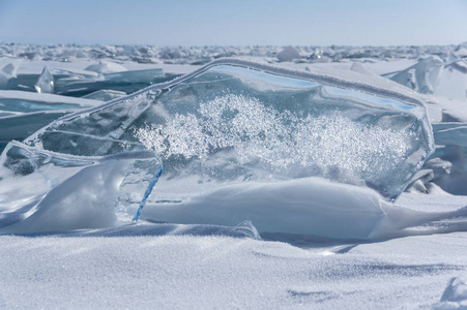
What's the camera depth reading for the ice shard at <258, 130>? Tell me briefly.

Depth: 257 centimetres.

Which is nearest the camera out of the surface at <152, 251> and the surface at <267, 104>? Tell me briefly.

The surface at <152, 251>.

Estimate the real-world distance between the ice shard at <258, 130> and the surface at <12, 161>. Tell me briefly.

94 centimetres

